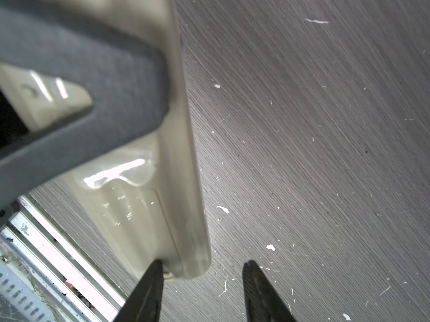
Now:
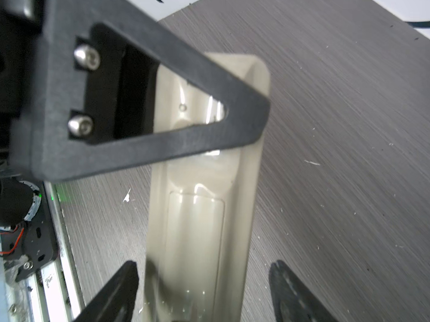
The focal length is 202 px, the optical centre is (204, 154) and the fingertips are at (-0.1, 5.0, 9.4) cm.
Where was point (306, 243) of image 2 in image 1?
[299, 137]
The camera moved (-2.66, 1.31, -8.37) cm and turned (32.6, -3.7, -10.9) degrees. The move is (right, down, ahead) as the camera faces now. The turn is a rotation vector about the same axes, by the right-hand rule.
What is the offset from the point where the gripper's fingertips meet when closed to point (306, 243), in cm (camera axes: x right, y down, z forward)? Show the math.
In image 1: (299, 137)
Lens distortion: small, but non-square pixels can throw off triangulation
Depth ≈ 27.2 cm
Right of the camera ≈ 13.8 cm
Down from the camera ≈ 11.2 cm
From the fingertips = (right, down, depth) − fingertips = (13.8, 11.2, 27.2) − (-0.1, 5.0, 9.4) = (13.9, 6.2, 17.8) cm
Is that point where the fingertips would close? no
